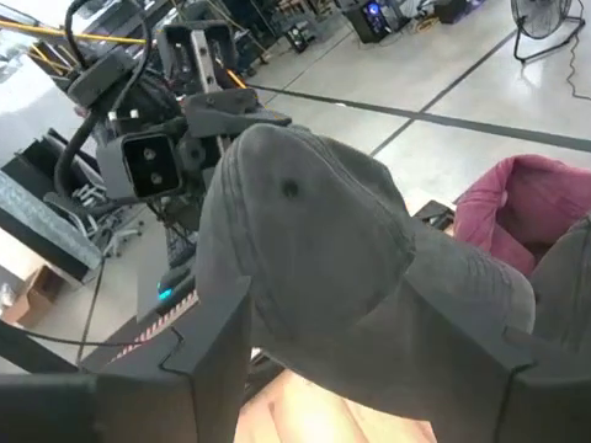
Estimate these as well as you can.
Operator: In this picture, how far from the camera is the spot at (69, 291), in feet? Tell me briefly.
Robot: Estimated at 17.2 ft.
Operator: is the spot at (533, 108) closer than 10 ft to the camera
Robot: Yes
Operator: Which is more close to camera, the spot at (321, 111) or the spot at (192, 39)? Answer in a sentence.
Robot: The nearer one is the spot at (192, 39).
Operator: Where along the depth axis is the spot at (9, 137), counting from the camera, in feet? Answer in a sentence.
Robot: It's about 17.3 ft away.
Operator: Find the depth of the spot at (41, 295). Answer in feet. Tell me briefly.
Robot: Approximately 16.8 ft.
Operator: Depth estimate for the spot at (505, 193), please. Answer in feet. Answer in a sentence.
Robot: I'd say 1.2 ft.
Operator: The spot at (321, 111) from the spot at (69, 291), distance, in feet? Tell me briefly.
Robot: Just about 13.3 ft.
